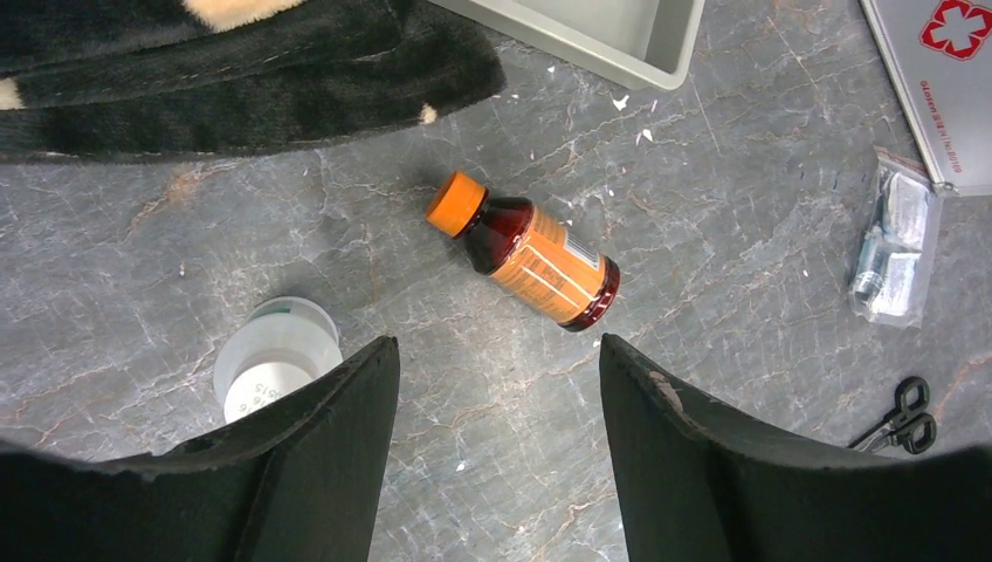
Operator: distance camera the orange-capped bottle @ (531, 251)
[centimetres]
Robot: 23.8 centimetres
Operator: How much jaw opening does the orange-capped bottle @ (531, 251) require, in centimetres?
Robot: 4.1 centimetres
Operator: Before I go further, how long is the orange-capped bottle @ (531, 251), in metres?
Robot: 0.101 metres
